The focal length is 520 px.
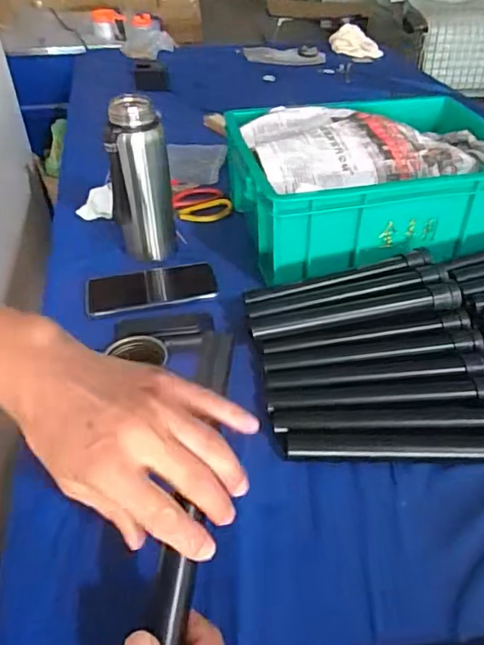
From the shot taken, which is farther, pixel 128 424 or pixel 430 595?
pixel 430 595

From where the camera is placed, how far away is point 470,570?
41.4 cm

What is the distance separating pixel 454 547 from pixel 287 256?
36.6 centimetres

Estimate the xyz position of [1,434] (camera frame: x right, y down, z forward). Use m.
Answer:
(-0.442, 0.200, 1.052)

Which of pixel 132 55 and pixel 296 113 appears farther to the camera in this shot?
pixel 132 55

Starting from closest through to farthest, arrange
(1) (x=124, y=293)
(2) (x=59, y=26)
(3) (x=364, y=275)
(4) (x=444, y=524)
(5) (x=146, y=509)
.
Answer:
(5) (x=146, y=509)
(4) (x=444, y=524)
(3) (x=364, y=275)
(1) (x=124, y=293)
(2) (x=59, y=26)

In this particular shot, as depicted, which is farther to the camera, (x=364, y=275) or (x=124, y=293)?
(x=124, y=293)

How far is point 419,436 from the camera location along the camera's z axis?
0.488m

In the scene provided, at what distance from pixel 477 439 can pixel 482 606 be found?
5.48 inches

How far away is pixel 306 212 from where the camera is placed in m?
0.609

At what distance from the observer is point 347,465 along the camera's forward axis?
48.4cm

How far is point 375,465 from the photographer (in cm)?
47.9

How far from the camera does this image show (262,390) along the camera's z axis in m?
0.545

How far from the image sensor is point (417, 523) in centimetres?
44.2

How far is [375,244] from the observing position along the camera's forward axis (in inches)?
26.35

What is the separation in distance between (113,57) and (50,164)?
18.93 inches

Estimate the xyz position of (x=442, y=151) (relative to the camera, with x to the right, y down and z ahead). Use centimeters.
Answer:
(28.8, -24.6, 69.2)

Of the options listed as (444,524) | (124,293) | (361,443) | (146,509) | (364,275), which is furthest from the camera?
(124,293)

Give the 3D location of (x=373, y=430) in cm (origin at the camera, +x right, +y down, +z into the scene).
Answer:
(12.9, 9.9, 49.8)

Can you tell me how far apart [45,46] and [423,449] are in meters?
1.738

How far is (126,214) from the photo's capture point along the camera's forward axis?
698mm

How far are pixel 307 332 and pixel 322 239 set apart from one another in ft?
0.439

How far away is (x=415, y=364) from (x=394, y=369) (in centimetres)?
2.4
